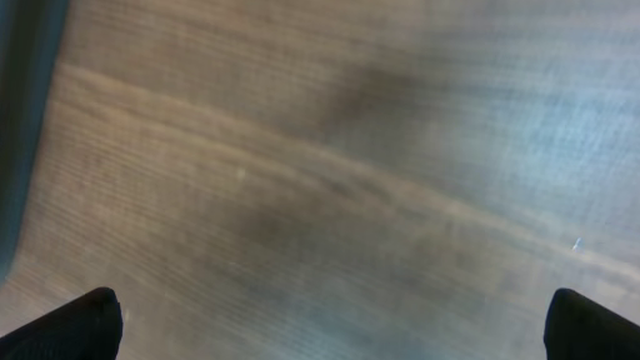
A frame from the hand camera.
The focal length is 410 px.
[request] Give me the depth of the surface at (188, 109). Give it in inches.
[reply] 8.0
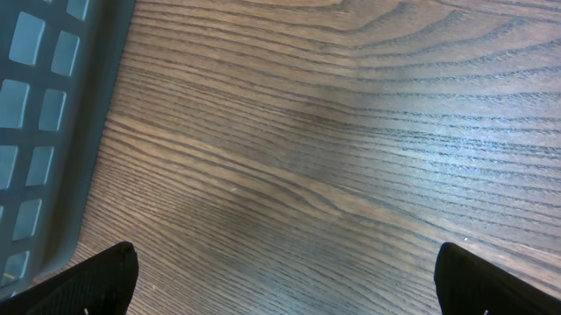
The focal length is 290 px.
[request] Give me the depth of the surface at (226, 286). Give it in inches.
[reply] 7.9
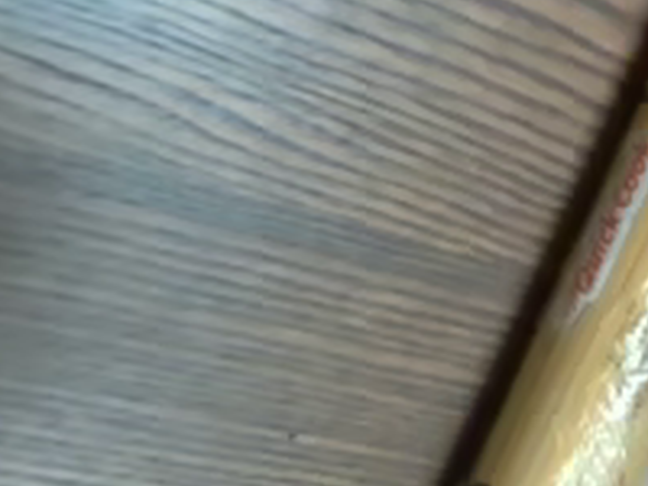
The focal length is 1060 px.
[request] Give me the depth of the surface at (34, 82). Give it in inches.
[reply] 8.1
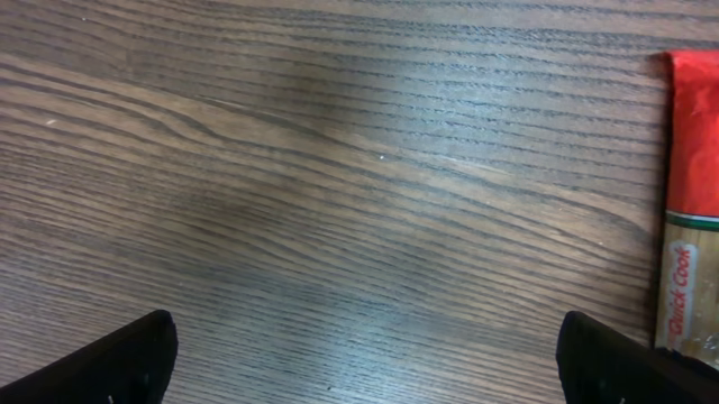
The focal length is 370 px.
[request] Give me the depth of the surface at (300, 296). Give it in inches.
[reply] 6.8
